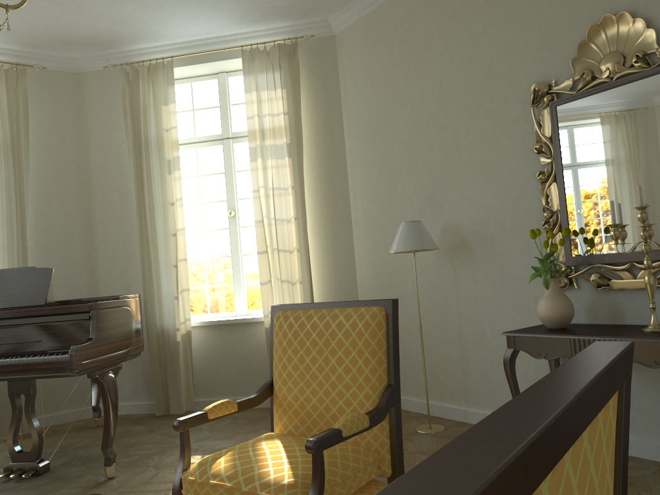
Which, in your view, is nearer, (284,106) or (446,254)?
(446,254)

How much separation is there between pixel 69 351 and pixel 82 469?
3.64ft

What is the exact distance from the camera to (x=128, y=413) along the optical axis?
5.65 meters

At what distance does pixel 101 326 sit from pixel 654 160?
3.44 meters

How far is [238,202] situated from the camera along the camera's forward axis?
19.3ft

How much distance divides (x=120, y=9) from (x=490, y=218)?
3528 mm

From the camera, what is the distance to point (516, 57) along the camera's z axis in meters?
3.88

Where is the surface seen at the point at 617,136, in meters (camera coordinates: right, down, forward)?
(1.66, -0.64, 3.30)

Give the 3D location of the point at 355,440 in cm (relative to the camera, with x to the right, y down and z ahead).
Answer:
(10, 75, 222)

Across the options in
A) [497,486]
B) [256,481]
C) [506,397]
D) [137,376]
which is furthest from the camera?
[137,376]

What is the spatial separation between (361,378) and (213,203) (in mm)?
4071

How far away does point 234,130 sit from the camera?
5.93 meters

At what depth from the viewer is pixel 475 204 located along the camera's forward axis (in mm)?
4206

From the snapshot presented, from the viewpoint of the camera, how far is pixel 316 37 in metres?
5.50

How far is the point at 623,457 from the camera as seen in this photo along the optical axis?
0.69m

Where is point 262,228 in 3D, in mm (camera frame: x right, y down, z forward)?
(-636, -178, 5342)

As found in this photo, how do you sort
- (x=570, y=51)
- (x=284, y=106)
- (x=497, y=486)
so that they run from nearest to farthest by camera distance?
(x=497, y=486)
(x=570, y=51)
(x=284, y=106)

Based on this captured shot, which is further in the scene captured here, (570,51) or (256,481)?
(570,51)

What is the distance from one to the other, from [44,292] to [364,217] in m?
2.70

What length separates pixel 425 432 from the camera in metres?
4.15

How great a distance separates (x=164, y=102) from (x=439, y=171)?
276 cm

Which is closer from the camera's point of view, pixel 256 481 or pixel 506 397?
pixel 256 481

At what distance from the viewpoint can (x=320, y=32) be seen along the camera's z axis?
216 inches
